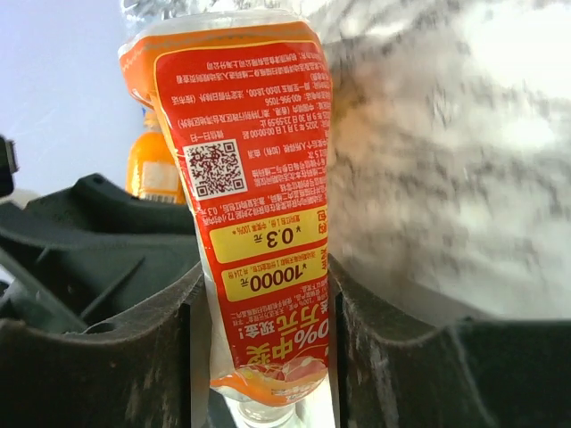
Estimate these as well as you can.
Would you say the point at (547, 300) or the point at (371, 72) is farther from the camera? point at (371, 72)
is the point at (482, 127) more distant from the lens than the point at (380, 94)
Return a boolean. False
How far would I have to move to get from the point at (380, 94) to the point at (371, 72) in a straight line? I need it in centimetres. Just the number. 0.9
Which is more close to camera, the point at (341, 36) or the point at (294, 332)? point at (294, 332)
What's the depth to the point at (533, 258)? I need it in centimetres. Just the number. 8.2
